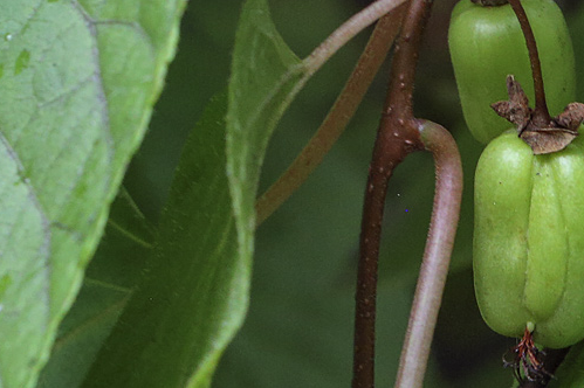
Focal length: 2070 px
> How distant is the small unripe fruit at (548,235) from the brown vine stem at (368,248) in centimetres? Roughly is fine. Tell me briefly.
Straight line: 2cm.
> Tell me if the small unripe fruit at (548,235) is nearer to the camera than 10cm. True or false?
False
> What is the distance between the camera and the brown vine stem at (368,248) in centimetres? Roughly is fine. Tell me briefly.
21cm.
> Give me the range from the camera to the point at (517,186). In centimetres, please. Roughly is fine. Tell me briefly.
21cm, roughly.
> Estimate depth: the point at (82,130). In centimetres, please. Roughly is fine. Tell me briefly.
The point at (82,130) sits about 18cm away.
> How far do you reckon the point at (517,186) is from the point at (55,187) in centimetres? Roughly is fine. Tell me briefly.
It's about 5cm.
